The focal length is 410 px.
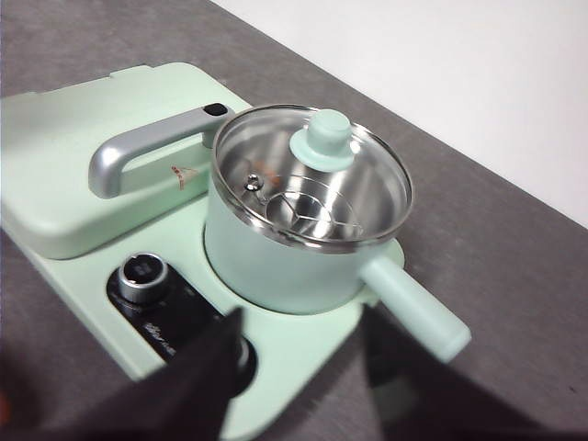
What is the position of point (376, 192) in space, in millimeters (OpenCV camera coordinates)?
(63, -23, 351)

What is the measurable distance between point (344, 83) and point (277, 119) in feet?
1.450

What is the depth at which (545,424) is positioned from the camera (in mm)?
373

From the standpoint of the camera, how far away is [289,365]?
29.8 cm

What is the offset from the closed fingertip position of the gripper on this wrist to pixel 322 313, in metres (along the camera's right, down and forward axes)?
(0.016, 0.047, 0.211)

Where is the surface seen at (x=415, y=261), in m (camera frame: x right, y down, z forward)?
(0.132, 0.049, 0.478)

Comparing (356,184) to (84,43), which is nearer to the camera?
(356,184)

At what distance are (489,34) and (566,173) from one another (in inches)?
8.90

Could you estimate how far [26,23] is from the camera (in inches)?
25.09

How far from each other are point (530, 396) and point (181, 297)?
0.333 meters

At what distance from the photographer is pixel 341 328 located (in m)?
0.329

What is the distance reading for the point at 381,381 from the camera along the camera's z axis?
99mm

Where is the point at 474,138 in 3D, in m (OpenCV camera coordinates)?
(0.274, -0.128, 0.658)

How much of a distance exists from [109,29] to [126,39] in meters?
0.036

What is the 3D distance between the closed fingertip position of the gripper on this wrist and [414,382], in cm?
4.9

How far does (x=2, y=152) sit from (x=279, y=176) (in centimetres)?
21.9

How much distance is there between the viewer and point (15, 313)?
33.1 cm

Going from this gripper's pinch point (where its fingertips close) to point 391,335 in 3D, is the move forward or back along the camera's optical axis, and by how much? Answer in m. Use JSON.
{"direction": "back", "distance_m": 0.024}

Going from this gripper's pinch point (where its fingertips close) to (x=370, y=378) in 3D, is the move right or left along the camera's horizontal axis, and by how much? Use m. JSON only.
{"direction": "right", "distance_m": 0.017}

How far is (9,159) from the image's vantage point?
324mm

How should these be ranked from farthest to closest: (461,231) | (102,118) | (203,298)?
(461,231) > (102,118) > (203,298)

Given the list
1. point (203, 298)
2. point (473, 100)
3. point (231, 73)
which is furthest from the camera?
point (231, 73)

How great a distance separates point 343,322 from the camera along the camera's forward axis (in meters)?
0.333

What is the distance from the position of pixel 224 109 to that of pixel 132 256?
0.506 feet

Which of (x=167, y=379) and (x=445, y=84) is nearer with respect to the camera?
(x=167, y=379)

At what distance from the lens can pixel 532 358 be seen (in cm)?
42.1
